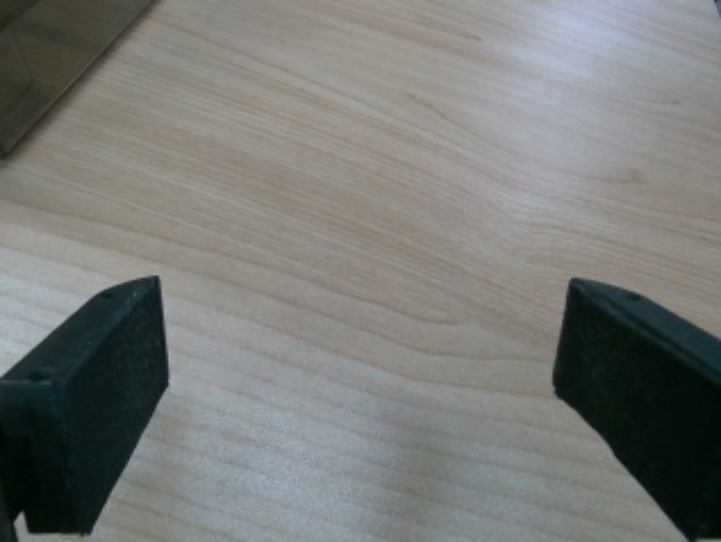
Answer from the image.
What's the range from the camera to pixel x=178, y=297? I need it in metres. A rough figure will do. 0.13 m
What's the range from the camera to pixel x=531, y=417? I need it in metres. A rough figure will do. 0.14 m
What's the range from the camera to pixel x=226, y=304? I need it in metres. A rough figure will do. 0.13 m
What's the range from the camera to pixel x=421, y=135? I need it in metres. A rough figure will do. 0.19 m
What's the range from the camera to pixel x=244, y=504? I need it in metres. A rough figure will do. 0.11 m
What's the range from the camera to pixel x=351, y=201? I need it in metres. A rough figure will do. 0.16 m
